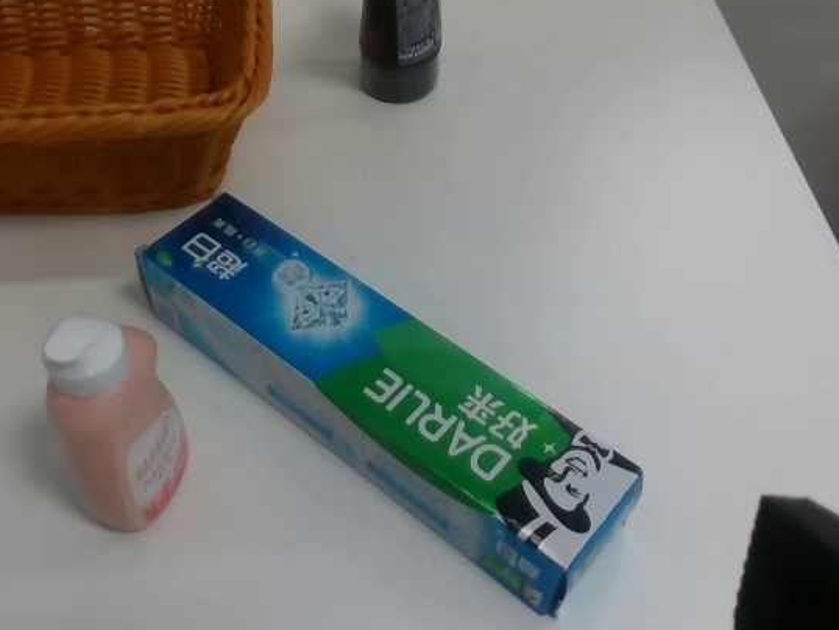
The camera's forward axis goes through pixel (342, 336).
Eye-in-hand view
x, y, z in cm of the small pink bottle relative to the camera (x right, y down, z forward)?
(-8.3, 3.1, 33.7)
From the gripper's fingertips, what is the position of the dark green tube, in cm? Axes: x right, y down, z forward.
(2.8, -19.9, 39.3)
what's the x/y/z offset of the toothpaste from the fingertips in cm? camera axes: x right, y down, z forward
(1.3, -1.0, 26.8)
